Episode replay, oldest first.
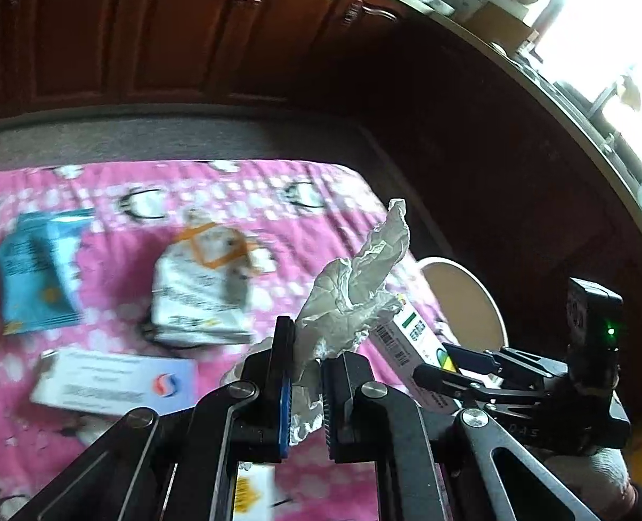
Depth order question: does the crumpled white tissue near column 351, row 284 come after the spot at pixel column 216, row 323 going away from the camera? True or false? false
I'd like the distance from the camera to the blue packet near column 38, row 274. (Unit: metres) 0.18 m
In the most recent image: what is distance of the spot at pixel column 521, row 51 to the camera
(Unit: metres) 1.26 m
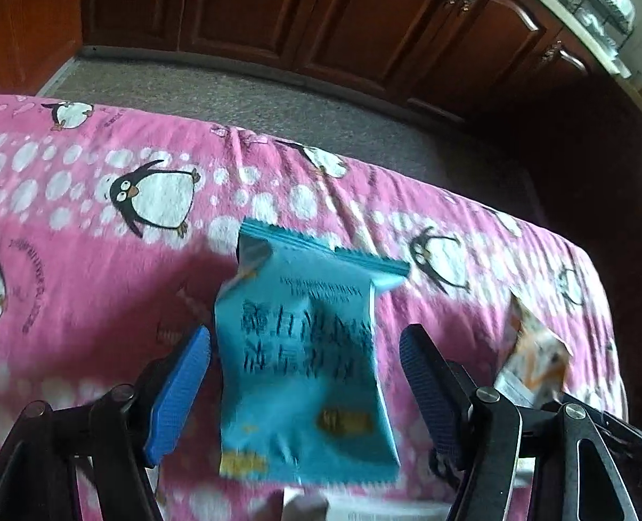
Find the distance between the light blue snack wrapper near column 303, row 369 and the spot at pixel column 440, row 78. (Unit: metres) 1.23 m
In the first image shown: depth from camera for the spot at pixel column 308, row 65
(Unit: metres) 1.22 m
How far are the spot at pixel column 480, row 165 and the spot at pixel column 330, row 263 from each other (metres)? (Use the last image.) 1.43 m
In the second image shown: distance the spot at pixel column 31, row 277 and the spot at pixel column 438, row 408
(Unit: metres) 0.19 m
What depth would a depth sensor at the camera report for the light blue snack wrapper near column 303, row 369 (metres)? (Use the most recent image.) 0.12 m
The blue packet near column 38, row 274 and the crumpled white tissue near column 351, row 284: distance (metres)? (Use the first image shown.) 0.24 m
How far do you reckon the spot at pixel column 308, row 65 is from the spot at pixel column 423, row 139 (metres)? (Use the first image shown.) 0.60 m
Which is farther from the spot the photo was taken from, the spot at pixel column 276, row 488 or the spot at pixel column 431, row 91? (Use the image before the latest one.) the spot at pixel column 431, row 91
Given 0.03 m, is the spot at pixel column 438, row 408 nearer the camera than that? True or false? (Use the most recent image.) false
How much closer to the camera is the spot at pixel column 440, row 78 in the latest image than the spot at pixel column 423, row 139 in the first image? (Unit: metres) 0.35 m
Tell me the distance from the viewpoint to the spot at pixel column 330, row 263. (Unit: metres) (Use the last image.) 0.14 m
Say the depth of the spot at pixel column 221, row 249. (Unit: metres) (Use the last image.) 0.17 m
